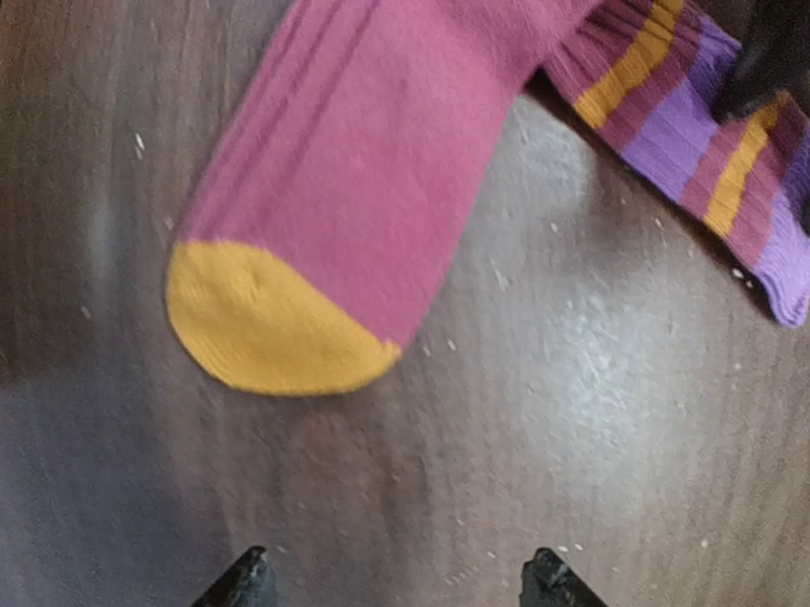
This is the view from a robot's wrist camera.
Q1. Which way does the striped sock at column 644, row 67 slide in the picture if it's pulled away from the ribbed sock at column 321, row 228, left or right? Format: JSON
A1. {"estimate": "right"}

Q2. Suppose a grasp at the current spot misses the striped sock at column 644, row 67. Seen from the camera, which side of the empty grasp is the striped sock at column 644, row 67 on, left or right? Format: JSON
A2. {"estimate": "right"}

